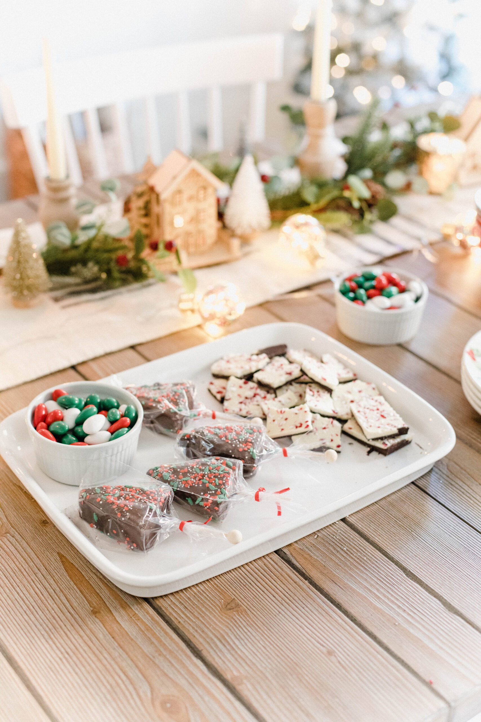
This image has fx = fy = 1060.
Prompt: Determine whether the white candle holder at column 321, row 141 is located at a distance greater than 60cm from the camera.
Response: Yes

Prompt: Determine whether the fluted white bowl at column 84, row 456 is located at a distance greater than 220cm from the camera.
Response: No

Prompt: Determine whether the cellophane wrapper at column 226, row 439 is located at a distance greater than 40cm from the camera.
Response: Yes

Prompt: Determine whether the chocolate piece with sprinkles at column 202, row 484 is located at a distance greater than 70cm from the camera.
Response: Yes

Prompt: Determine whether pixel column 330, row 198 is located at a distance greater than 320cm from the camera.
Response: No

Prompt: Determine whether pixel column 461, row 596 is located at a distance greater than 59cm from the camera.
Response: Yes

